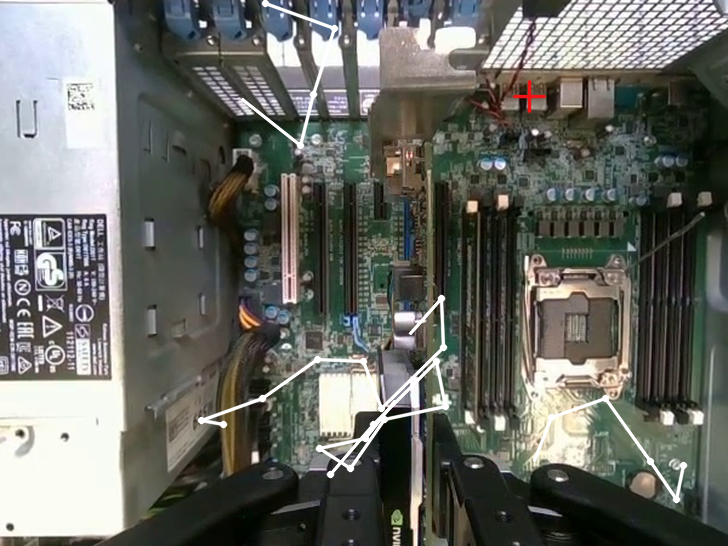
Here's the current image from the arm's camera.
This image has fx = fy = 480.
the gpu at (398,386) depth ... 14.8 cm.
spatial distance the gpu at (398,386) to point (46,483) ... 15.3 cm.
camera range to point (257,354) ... 25.8 cm.
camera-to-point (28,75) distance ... 18.1 cm.
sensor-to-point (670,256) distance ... 32.7 cm.
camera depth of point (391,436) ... 14.0 cm.
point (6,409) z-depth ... 18.8 cm.
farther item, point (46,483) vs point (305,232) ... Point (305,232).
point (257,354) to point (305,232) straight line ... 10.1 cm.
